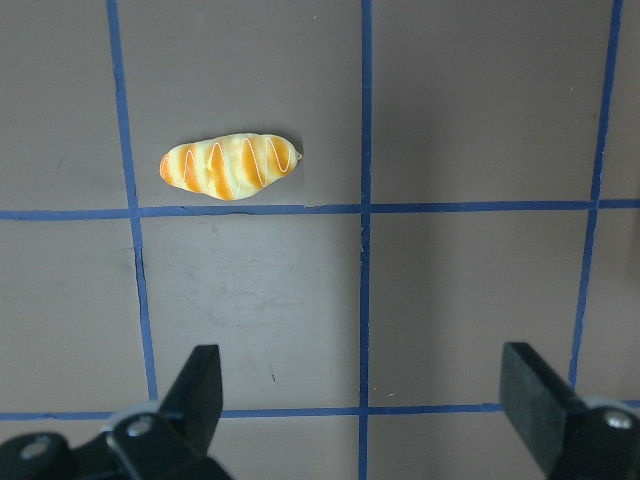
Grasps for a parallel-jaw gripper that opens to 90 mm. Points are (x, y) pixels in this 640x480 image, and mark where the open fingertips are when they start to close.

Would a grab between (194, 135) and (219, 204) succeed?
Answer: Yes

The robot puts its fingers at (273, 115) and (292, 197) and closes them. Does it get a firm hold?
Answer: No

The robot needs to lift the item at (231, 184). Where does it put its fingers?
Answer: [[221, 125], [241, 207]]

